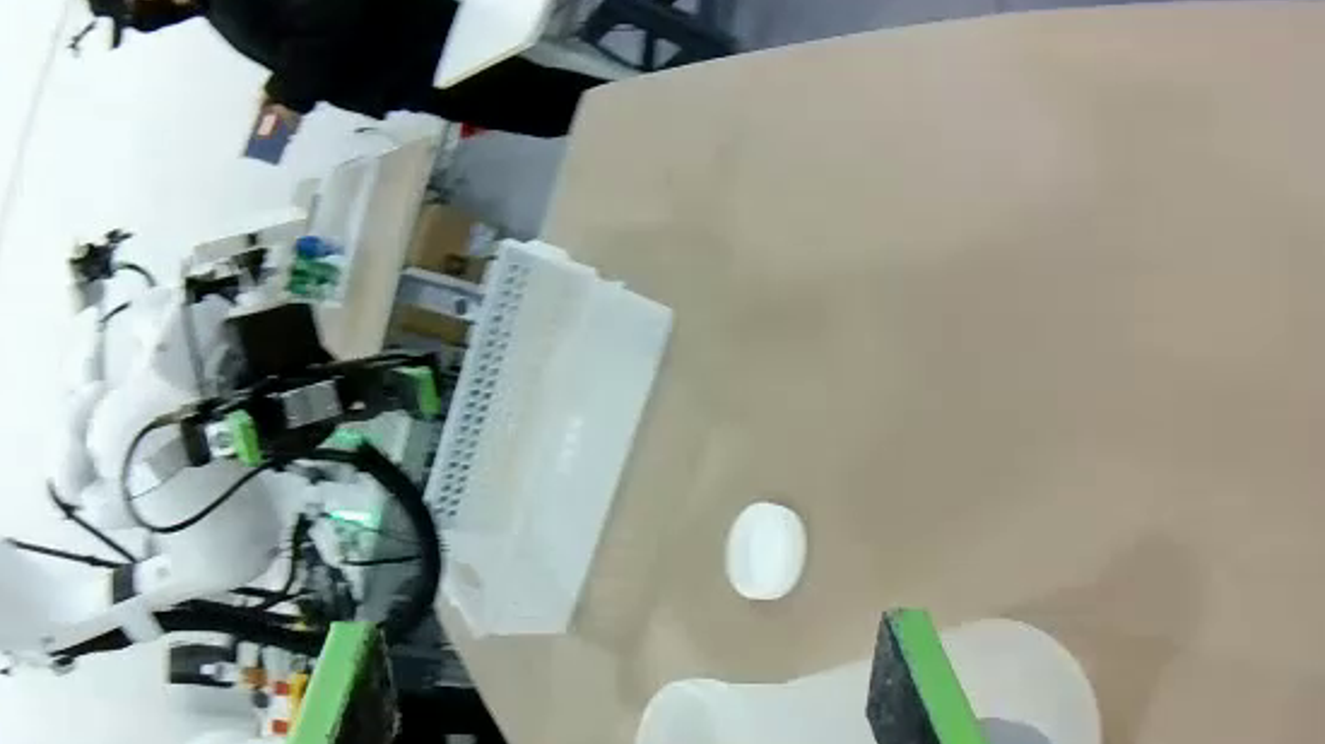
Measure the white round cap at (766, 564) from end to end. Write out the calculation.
Actual size: about 5.5 cm
Opposite edges: (766, 502), (766, 600)
Apparent size = 600 - 502 = 98 px
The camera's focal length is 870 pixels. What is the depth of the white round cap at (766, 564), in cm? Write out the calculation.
Depth = focal length * actual size / apparent size = 870 * 5.5 / 98 = 48.8 cm
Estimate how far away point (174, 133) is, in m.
3.587
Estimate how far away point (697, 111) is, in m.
0.659
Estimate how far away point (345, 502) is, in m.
1.837
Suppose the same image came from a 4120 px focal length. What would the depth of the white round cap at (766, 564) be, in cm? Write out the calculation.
Depth = focal length * actual size / apparent size = 4120 * 5.5 / 98 = 231.2 cm
